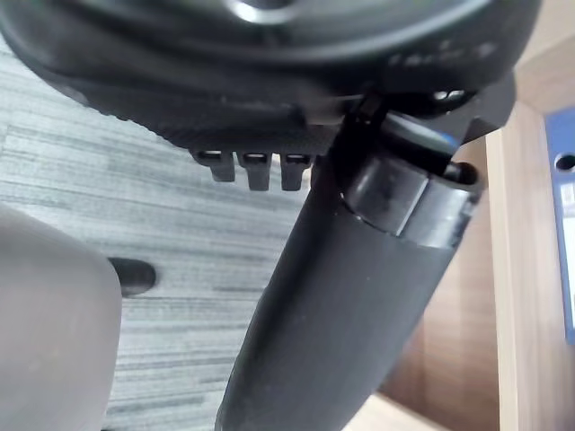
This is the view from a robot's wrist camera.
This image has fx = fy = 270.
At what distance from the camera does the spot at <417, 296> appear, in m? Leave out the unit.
0.050

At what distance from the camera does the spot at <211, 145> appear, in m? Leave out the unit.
0.077

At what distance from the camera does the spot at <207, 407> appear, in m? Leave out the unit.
0.547

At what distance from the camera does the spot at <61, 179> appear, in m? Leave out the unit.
0.489

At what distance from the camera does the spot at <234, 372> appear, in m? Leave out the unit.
0.071

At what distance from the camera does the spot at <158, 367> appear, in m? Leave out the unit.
0.518

